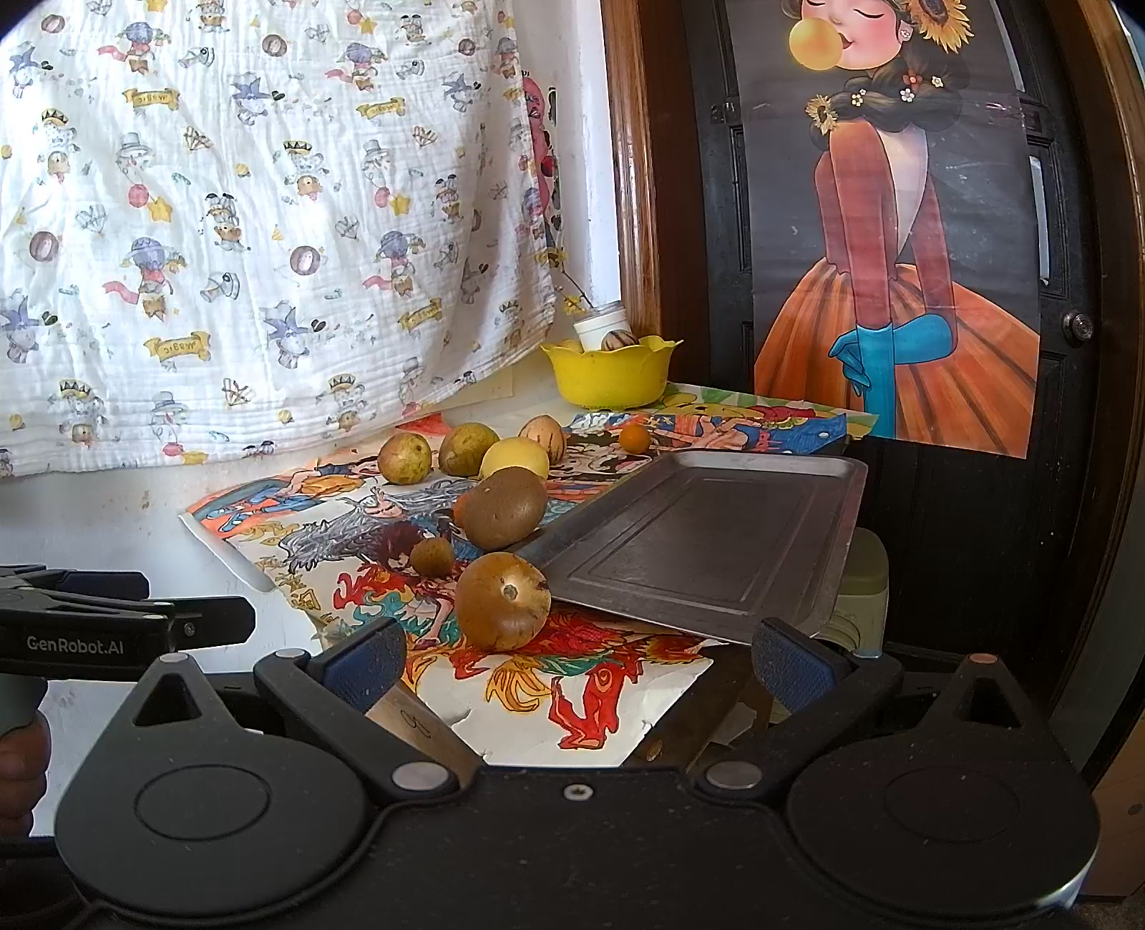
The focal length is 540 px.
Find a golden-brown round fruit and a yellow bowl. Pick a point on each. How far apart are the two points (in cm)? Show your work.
Golden-brown round fruit: pixel (502, 595), depth ≈ 24.9 cm
Yellow bowl: pixel (630, 375), depth ≈ 75.5 cm
Offset in the image plane ≈ 24.4 cm
Depth offset = 75.5 − 24.9 = 50.6 cm
Straight-line distance = √(offset in the image plane² + depth offset²) = √(24.4² + 50.6²) = 56.2 cm
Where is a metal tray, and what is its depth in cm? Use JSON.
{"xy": [709, 544], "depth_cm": 36.0}
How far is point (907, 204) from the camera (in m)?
0.748
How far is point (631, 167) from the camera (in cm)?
81.5
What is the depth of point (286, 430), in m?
0.518
